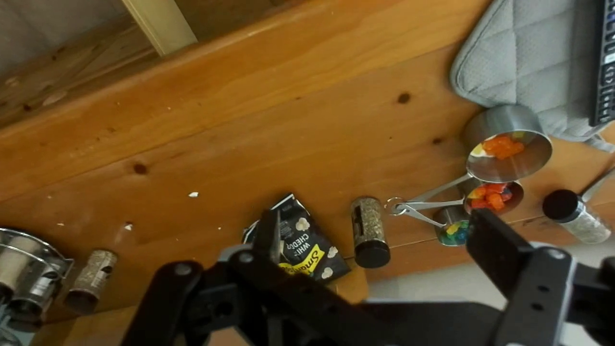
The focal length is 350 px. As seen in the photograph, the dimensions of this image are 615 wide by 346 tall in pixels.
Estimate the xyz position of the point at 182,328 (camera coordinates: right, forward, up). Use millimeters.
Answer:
(-31, 86, -37)

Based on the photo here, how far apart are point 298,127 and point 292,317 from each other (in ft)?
1.108

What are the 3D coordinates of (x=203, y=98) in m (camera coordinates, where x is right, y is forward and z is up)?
(-0.117, 0.387, 0.085)

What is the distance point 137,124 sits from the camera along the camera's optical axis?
1.353ft

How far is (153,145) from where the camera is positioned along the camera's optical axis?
17.08 inches

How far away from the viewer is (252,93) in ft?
1.255

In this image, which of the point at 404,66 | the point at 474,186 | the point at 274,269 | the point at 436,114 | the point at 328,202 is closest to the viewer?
the point at 274,269

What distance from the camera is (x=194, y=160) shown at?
1.477 ft

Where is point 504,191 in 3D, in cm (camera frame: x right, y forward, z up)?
(24.3, 44.1, -1.9)

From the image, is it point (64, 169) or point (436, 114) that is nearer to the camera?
point (436, 114)

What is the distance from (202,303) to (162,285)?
0.014m

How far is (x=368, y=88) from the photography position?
1.232 feet

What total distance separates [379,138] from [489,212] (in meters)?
0.280

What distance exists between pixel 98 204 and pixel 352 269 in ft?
1.317

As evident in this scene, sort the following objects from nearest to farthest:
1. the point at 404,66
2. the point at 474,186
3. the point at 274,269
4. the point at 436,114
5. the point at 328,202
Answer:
the point at 274,269
the point at 404,66
the point at 436,114
the point at 474,186
the point at 328,202

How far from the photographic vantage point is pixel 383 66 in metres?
0.359

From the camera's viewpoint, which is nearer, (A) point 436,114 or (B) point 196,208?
(A) point 436,114

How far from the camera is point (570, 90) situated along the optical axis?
1.179 feet

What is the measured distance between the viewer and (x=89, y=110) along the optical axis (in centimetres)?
40.1

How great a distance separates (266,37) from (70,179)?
343 millimetres

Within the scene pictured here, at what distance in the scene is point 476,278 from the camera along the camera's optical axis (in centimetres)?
58.5

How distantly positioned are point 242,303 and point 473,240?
10.3 centimetres

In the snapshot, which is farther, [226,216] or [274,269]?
[226,216]
